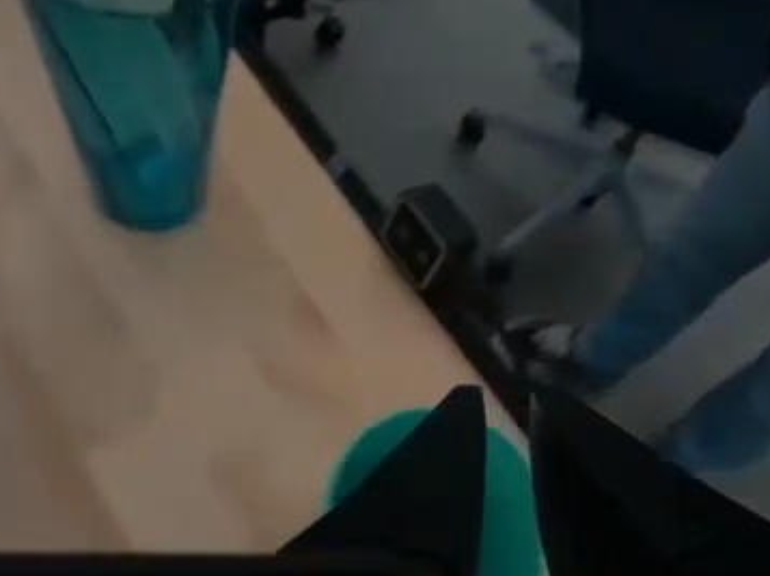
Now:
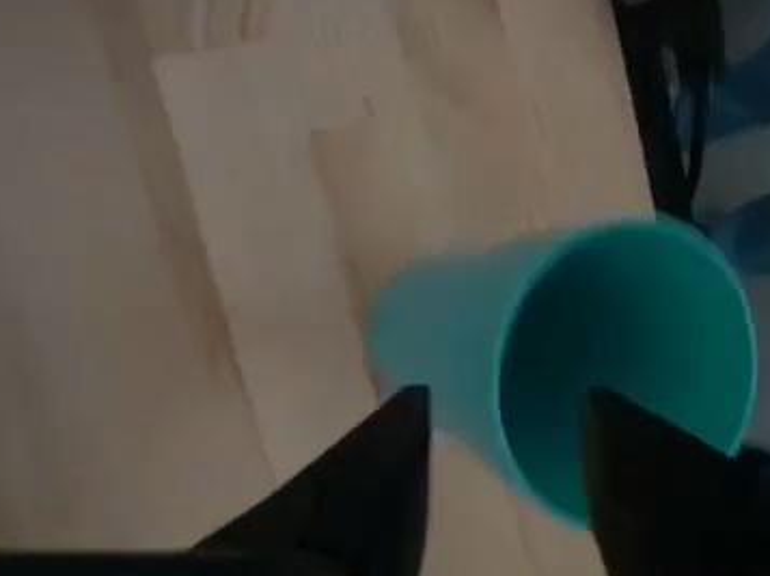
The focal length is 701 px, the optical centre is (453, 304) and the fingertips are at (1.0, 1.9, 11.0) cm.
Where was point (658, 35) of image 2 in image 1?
[453, 302]
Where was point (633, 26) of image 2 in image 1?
[434, 302]
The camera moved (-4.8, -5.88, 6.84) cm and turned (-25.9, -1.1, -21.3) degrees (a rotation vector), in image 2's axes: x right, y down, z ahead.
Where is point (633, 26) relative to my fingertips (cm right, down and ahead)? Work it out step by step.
Same point in image 1: (434, 302)
Lens distortion: small
Without the rotation = (434, 302) rotated by (25.9, 1.1, 21.3) degrees = (512, -36)
Parallax in x = 512 - 633 = -121 px
Pixels from centre = 512 - 453 = 59 px
Depth = (focal length * move right - pixels from centre * move ahead) / parallax = (701 * (-4.8) - 59 * 6.84) / (-121) = (-3364.8 - 403.56) / (-121) = -3768.36 / (-121) = 31.1 cm
Right of the camera = (x - centre x) * depth / focal length = (633 - 453) * 31.1 / 701 = 8.0 cm
Down from the camera = (y - centre y) * depth / focal length = (26 - 304) * 31.1 / 701 = -12.3 cm
From the fingertips = (right, down, depth) - fingertips = (8.0, -12.3, 31.1) - (1.0, 1.9, 11.0) = (7.0, -14.2, 20.1) cm
Between the fingers? no
